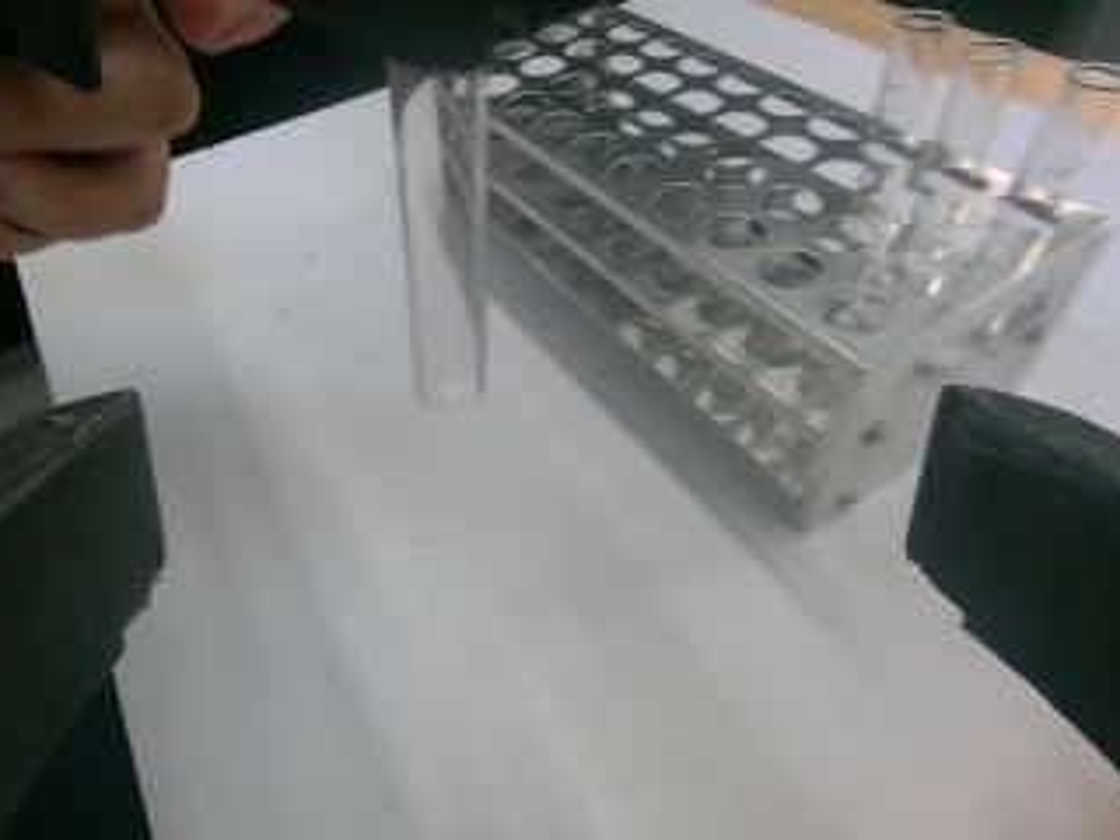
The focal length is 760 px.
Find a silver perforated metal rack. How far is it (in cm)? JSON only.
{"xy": [782, 271], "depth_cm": 21.7}
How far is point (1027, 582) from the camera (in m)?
0.073
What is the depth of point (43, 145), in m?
0.161
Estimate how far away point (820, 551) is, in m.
0.237
